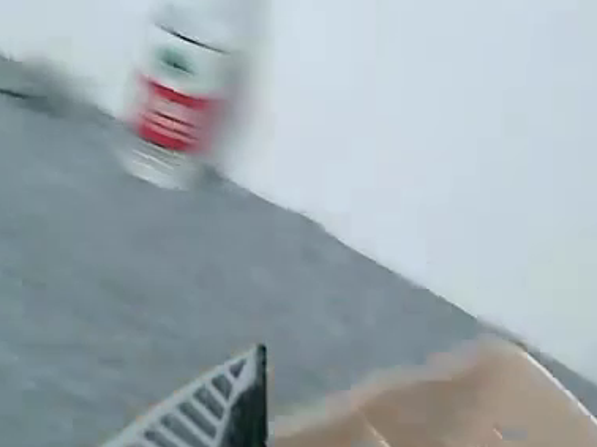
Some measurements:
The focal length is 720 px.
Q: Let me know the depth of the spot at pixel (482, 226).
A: 55.3 centimetres
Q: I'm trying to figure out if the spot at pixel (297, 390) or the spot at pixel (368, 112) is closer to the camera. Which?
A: the spot at pixel (297, 390)
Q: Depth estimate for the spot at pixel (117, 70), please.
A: 58.0 centimetres
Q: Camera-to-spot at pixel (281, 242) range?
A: 56.4 centimetres
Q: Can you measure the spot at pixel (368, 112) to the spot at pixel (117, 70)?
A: 20.5 centimetres
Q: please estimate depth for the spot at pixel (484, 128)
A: 51.9 centimetres
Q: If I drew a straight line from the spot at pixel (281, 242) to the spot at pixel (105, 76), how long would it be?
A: 19.7 centimetres
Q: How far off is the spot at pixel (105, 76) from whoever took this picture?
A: 58.5 centimetres
